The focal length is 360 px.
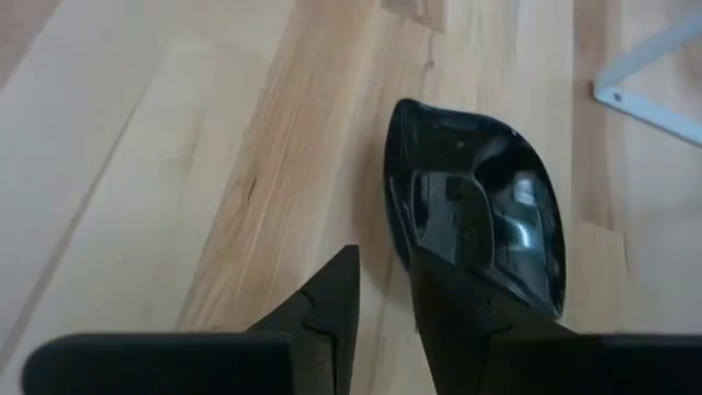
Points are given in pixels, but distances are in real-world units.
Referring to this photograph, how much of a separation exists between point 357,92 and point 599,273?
16.2 cm

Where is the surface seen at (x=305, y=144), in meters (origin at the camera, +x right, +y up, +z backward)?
(-0.021, 0.025, -0.163)

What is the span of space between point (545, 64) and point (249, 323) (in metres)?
0.23

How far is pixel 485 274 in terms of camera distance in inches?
5.60

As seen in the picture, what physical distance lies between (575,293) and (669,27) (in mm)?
149

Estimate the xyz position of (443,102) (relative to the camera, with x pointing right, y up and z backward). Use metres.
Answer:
(0.050, 0.052, -0.192)

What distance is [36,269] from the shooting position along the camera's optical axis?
122mm

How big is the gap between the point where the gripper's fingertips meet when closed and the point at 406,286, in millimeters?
55

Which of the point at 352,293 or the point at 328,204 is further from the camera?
the point at 328,204

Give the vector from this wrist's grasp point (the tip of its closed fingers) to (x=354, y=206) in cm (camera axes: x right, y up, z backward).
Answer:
(-0.9, 1.5, -5.3)

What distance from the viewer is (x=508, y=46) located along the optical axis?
21.8cm

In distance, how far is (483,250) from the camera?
145 mm

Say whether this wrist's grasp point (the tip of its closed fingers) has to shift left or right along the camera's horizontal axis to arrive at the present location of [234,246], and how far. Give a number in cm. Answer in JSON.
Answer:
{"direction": "left", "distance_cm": 5.7}

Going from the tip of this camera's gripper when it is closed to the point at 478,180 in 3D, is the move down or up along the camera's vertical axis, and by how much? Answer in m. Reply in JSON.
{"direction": "up", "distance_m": 0.026}

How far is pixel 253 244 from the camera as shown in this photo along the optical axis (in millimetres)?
145

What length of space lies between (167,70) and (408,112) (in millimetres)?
106

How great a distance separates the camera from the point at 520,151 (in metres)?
0.16

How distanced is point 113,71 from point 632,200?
0.922 ft

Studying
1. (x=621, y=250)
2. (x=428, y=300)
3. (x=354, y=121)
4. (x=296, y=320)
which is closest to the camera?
(x=296, y=320)

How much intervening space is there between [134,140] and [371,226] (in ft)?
0.34

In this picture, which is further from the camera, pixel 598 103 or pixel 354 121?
pixel 598 103

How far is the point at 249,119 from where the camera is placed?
0.16 metres

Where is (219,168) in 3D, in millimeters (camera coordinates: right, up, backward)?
(-55, 13, -149)

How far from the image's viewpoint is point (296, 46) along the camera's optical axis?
0.17m

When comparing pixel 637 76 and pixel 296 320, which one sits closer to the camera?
pixel 296 320

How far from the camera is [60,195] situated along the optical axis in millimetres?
130

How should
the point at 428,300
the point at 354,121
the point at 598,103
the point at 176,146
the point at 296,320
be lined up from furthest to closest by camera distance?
1. the point at 598,103
2. the point at 354,121
3. the point at 176,146
4. the point at 428,300
5. the point at 296,320
